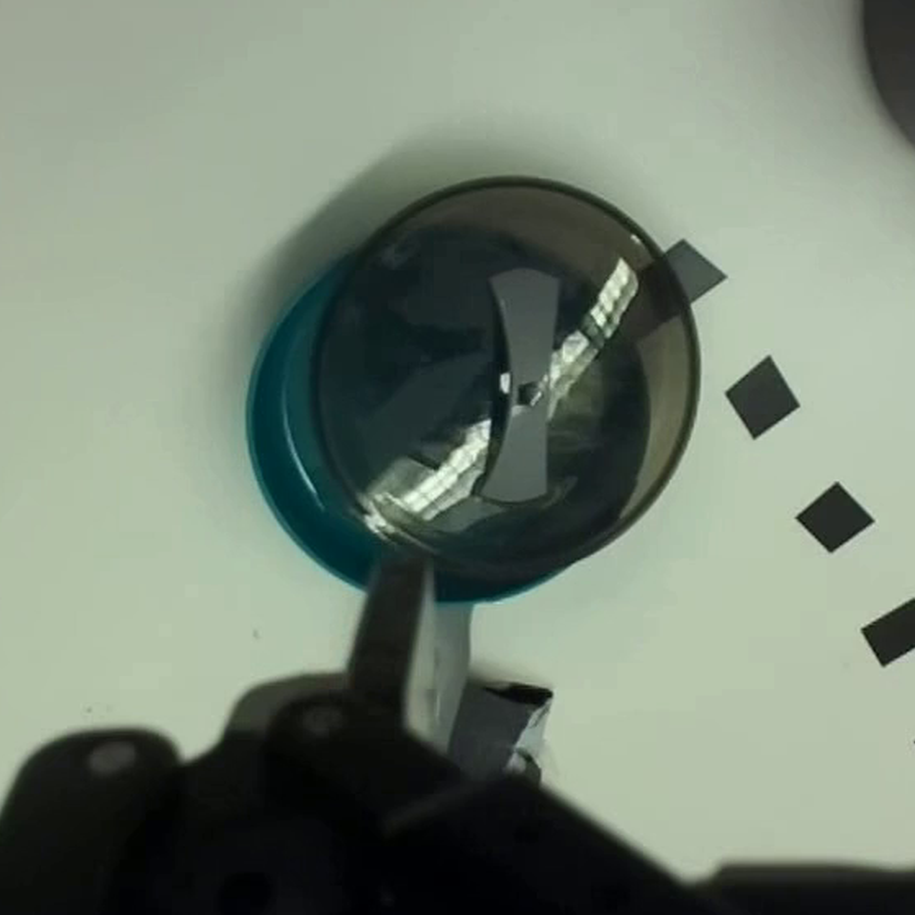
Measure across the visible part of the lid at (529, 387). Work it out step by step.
Real size ≈ 11.0 cm
Opposite edges: (337, 291), (677, 461)
Size in pixels = √((677 − 337)² + (461 − 291)²) = 380 px
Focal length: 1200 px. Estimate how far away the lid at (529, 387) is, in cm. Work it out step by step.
Depth = focal length × real size ÷ size in pixels = 1200 × 11.0 ÷ 380 = 34.7 cm
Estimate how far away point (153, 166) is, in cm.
33.2
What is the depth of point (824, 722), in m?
0.42
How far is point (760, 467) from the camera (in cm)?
38.3
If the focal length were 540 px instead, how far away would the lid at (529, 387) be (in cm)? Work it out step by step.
Depth = focal length × real size ÷ size in pixels = 540 × 11.0 ÷ 380 = 15.6 cm
